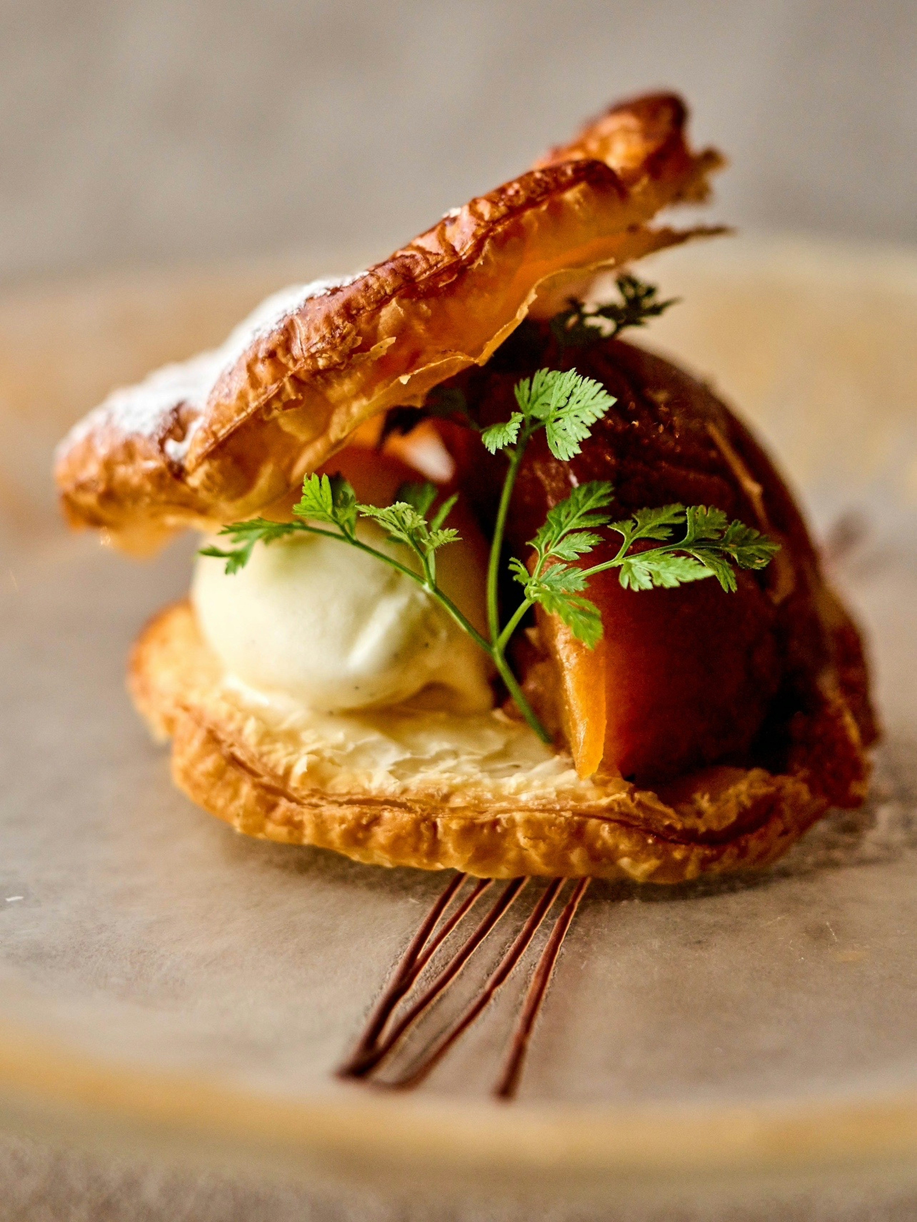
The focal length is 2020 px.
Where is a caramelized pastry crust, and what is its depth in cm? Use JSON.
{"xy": [443, 788], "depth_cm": 24.2}
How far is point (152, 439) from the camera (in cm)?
24.6
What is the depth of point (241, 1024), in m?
0.213
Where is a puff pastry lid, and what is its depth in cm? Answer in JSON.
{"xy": [373, 334], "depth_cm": 23.0}
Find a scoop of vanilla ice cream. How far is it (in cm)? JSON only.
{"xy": [344, 624], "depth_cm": 25.3}
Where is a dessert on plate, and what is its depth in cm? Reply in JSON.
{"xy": [483, 554], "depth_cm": 25.7}
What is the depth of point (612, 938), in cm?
23.0
